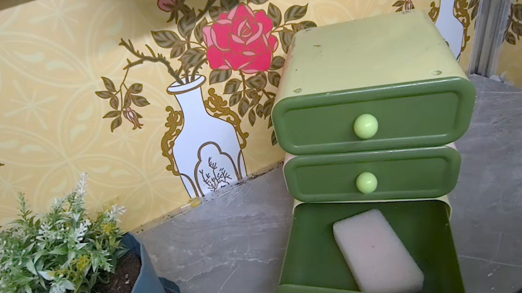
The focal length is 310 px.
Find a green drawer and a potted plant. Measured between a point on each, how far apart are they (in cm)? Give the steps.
Green drawer: pixel (412, 173), depth ≈ 34.4 cm
Potted plant: pixel (60, 270), depth ≈ 28.0 cm
Offset in the image plane ≈ 35.8 cm
Depth offset = 34.4 - 28.0 = 6.4 cm
Straight-line distance = √(offset in the image plane² + depth offset²) = √(35.8² + 6.4²) = 36.4 cm
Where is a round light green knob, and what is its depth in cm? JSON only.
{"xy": [366, 121], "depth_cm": 31.7}
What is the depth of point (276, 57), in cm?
55.4
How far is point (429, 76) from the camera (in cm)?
29.7
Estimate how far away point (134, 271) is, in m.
0.352
